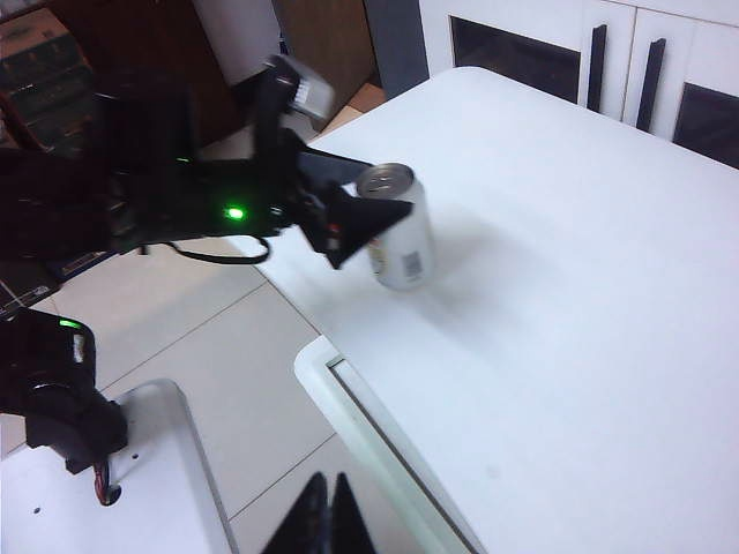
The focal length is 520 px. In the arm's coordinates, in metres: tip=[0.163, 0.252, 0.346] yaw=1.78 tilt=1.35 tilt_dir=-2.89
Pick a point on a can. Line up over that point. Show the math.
Can: at (398, 238)
Where the gripper would land: below the image
Offset right in the image ≈ -0.021 m
Offset up in the image ≈ 0.312 m
Image right, in the arm's axes = (cos(yaw), sin(yaw)) = (cos(1.78), sin(1.78)) = (-0.208, 0.978)
Image up, in the arm's axes = (-sin(yaw), cos(yaw)) = (-0.978, -0.208)
Move = offset right × image right + offset up × image up = -0.021 × (-0.208, 0.978) + 0.312 × (-0.978, -0.208) = (-0.301, -0.085) m
New position = tip + move = (0.163, 0.252) + (-0.301, -0.085) = (-0.138, 0.167) m
Length of the move = √((-0.301)² + (-0.085)²) = 0.313 m
Lined up to begin with (within 0.02 m)? 0.313 ≥ 0.02, so no
